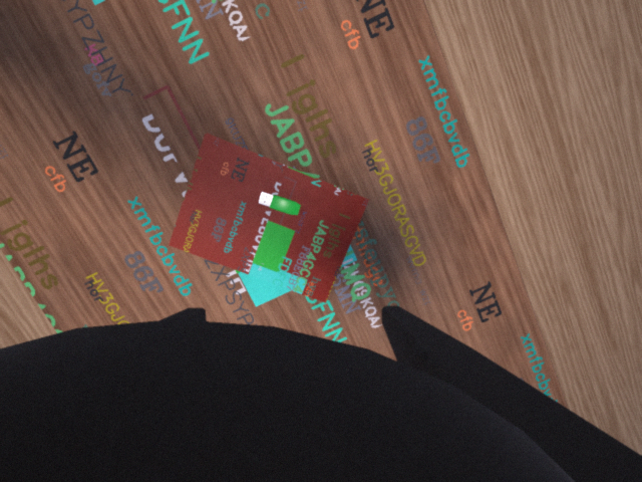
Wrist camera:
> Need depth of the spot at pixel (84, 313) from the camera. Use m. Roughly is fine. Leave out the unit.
0.33
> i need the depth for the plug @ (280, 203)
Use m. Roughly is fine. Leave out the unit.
0.30
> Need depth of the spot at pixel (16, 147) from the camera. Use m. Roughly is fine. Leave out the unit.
0.30
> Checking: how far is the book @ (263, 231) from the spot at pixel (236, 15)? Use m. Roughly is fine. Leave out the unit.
0.22
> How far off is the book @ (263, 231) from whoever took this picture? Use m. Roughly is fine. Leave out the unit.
0.31
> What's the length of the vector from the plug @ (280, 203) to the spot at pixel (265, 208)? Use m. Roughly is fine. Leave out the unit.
0.02
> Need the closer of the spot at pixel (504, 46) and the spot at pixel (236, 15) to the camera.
spot at pixel (236, 15)
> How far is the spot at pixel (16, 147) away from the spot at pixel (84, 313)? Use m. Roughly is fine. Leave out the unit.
0.19
